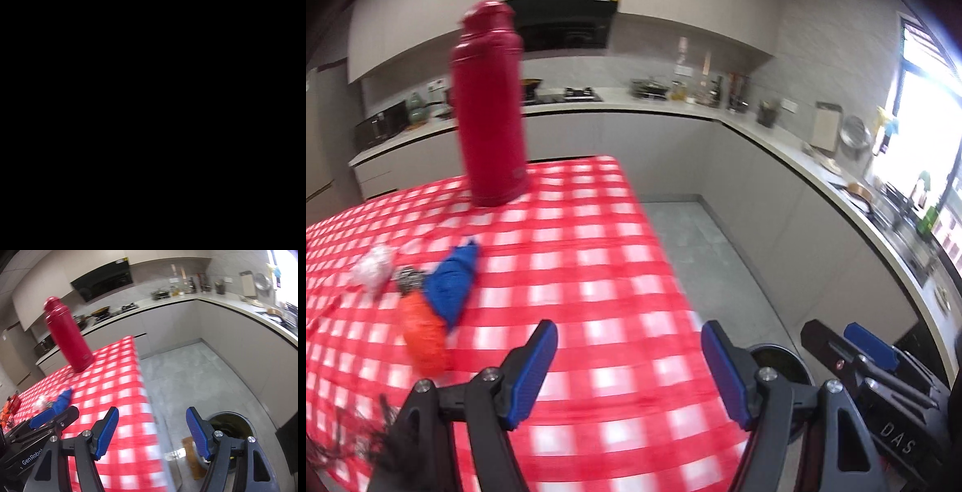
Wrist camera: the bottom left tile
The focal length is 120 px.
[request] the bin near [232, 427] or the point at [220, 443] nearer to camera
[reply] the point at [220, 443]
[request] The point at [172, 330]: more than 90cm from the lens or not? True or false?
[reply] true
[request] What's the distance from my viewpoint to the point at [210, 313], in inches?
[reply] approx. 53.3in
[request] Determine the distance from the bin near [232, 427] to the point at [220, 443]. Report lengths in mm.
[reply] approx. 493mm
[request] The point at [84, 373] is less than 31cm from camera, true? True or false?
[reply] false
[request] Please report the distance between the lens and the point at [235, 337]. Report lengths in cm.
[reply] approx. 105.2cm
